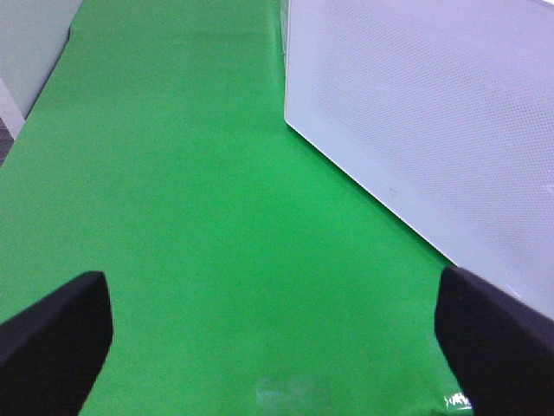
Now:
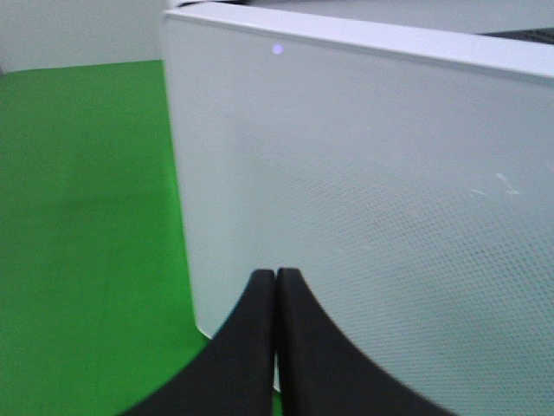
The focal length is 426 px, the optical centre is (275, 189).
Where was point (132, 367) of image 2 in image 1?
[243, 136]
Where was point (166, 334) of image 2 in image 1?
[265, 124]
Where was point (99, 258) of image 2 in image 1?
[222, 74]
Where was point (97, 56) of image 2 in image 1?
out of view
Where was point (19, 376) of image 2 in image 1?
[178, 129]
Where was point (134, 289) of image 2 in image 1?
[245, 96]
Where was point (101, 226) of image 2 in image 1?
[222, 53]
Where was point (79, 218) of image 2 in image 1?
[206, 45]
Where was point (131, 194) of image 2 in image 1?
[243, 33]
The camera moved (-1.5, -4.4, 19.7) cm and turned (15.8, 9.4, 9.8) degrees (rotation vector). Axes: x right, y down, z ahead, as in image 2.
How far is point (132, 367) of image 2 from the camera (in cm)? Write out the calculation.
Same point in image 1: (243, 136)
Lens distortion: small
Without the rotation = (243, 136) rotated by (-15.8, -9.4, -9.8) degrees = (172, 267)
Parallax in y = 267 - 367 = -100 px
Pixels from centre = 267 - 189 = 78 px
Depth = (focal length * move down - pixels from centre * move ahead) / parallax = (426 * (-4.4) - 78 * 19.7) / (-100) = (-1874.4 - 1536.6) / (-100) = -3411 / (-100) = 34.1 cm
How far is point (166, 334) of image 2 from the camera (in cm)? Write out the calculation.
Same point in image 1: (265, 124)
Lens distortion: small
Without the rotation = (265, 124) rotated by (-15.8, -9.4, -9.8) degrees = (193, 251)
Parallax in y = 251 - 334 = -83 px
Pixels from centre = 251 - 189 = 62 px
Depth = (focal length * move down - pixels from centre * move ahead) / parallax = (426 * (-4.4) - 62 * 19.7) / (-83) = (-1874.4 - 1221.4) / (-83) = -3095.8 / (-83) = 37.3 cm
